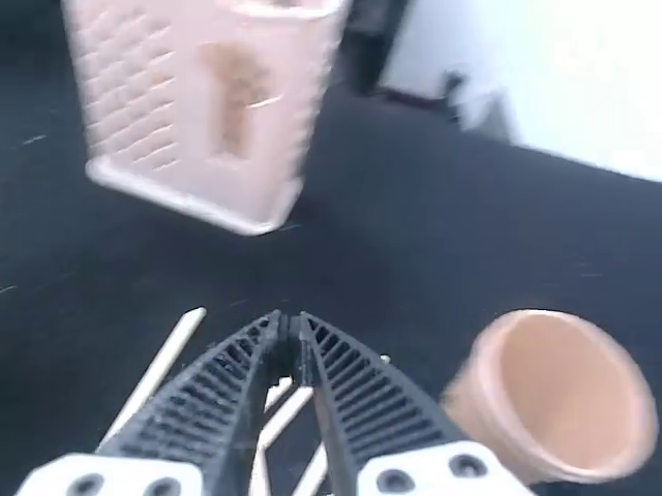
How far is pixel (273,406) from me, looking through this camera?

around 0.260m

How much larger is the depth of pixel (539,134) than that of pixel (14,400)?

around 0.858m

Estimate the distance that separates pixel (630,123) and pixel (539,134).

around 0.186m

